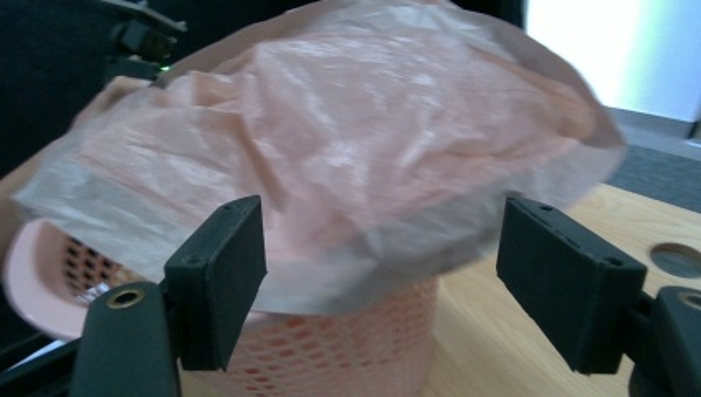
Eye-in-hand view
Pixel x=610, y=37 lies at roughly 56.9 inches from the camera.
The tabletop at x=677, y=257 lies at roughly 14.9 inches from the camera.
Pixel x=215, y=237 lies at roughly 3.0 inches from the camera.
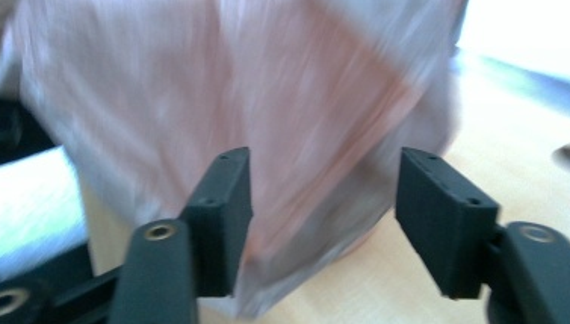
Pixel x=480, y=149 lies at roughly 16.0 inches from the camera.
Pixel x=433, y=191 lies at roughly 3.1 inches from the camera.
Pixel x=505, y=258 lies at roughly 2.5 inches from the camera.
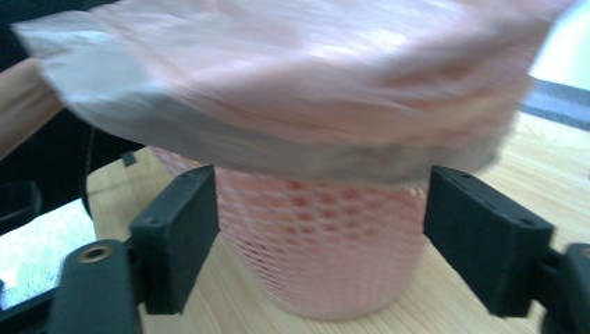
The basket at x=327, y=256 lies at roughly 7.8 inches from the camera.
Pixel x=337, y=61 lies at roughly 4.2 inches from the camera.
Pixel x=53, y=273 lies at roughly 47.6 inches from the camera.
